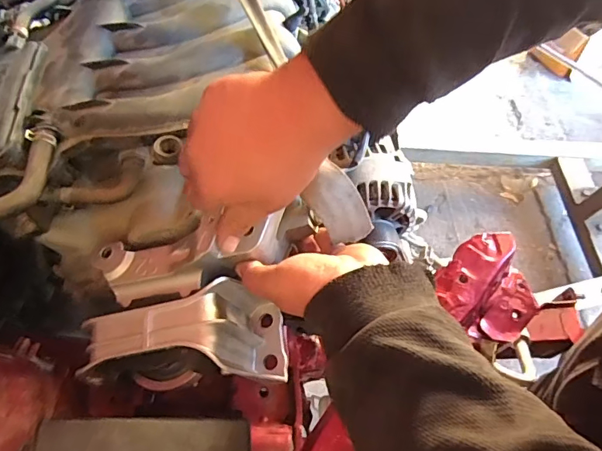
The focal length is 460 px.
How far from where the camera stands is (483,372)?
0.31 m

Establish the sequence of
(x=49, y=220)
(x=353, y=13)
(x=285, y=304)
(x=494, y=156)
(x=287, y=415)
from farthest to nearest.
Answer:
(x=494, y=156) → (x=287, y=415) → (x=49, y=220) → (x=285, y=304) → (x=353, y=13)

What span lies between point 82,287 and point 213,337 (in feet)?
0.73

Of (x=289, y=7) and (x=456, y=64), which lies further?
(x=289, y=7)

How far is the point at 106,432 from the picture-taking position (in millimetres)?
327

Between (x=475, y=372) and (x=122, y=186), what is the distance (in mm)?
344

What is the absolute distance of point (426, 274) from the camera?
1.292ft

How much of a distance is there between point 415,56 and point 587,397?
27.0cm

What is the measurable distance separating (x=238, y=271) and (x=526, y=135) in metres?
1.64

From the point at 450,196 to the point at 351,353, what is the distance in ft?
4.41

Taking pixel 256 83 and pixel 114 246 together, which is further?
pixel 114 246

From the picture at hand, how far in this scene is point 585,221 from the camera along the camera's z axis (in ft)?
4.54

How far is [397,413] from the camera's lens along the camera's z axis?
0.30 metres

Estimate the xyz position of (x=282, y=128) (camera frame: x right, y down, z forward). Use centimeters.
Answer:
(-1.4, -6.9, 33.1)

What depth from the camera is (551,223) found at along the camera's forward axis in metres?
1.57

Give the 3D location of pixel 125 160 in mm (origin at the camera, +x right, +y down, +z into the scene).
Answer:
(-171, -64, 454)

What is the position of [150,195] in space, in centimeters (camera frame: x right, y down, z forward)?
(-15.2, -3.0, 46.9)

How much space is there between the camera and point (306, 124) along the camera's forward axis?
0.33 m

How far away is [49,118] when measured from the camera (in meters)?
0.42

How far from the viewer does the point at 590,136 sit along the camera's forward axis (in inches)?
69.24

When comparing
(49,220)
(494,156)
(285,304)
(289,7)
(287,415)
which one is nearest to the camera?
(285,304)

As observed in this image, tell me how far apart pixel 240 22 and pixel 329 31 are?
233 millimetres

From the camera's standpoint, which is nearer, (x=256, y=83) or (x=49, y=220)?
(x=256, y=83)
